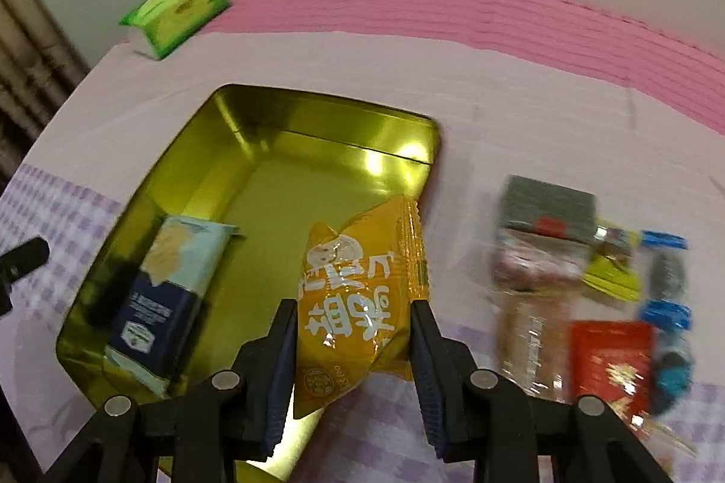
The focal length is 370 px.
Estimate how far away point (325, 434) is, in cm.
17.6
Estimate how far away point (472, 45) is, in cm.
31.0
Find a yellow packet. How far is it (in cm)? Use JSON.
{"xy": [361, 280], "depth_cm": 11.0}
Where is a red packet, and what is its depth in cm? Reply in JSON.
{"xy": [610, 353], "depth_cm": 15.7}
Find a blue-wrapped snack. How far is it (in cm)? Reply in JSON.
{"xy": [158, 312], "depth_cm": 20.8}
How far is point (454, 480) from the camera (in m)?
0.15
